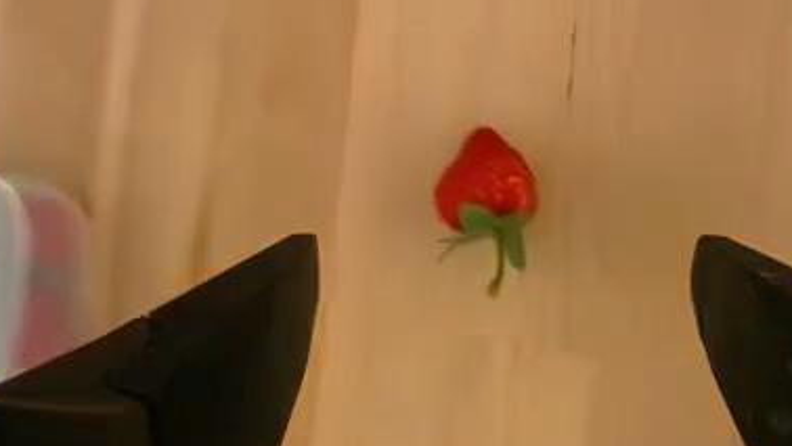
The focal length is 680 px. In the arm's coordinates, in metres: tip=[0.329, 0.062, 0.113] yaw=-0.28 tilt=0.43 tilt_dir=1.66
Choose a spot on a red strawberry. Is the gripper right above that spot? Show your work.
Red strawberry: pixel (485, 185)
Going straight down, the gripper lands at: (538, 223)
Offset right in the image ≈ -0.016 m
Offset up in the image ≈ 0.012 m
Image right, in the arm's axes = (cos(yaw), sin(yaw)) = (cos(-0.28), sin(-0.28)) = (0.961, -0.276)
Image up, in the arm's axes = (-sin(yaw), cos(yaw)) = (0.276, 0.961)
Move = offset right × image right + offset up × image up = -0.016 × (0.961, -0.276) + 0.012 × (0.276, 0.961) = (-0.012, 0.016) m
Goal = tip + move = (0.329, 0.062) + (-0.012, 0.016) = (0.317, 0.078) m
Length of the move = √((-0.012)² + 0.016²) = 0.02000 m
Lined up (within 0.02 m)? 0.02000 ≥ 0.02, so no
